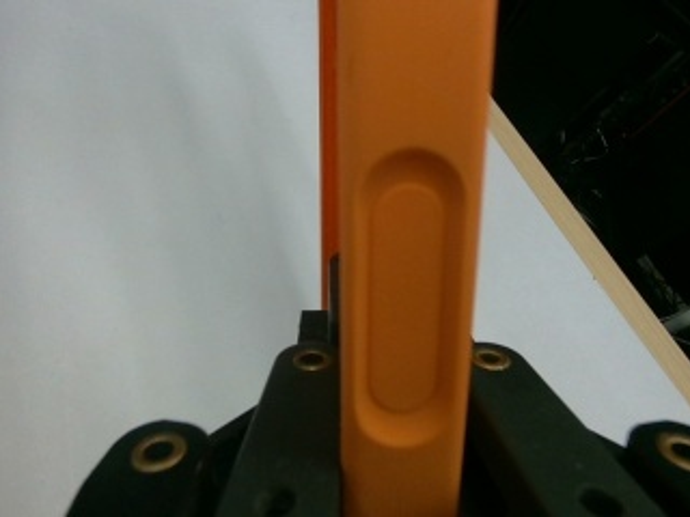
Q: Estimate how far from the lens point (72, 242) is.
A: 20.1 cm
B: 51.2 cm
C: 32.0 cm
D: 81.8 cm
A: A
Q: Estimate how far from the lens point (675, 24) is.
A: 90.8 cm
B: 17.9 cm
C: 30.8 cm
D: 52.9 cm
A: A
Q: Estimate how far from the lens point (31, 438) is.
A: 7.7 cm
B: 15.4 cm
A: B
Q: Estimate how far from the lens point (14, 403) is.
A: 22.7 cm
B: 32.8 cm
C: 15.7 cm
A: C
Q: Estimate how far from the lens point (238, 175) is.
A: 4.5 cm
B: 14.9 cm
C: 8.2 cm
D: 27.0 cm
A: D
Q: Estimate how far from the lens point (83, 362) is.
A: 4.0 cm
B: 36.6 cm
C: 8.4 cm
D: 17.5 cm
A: D
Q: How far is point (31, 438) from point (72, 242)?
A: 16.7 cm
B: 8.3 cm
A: B
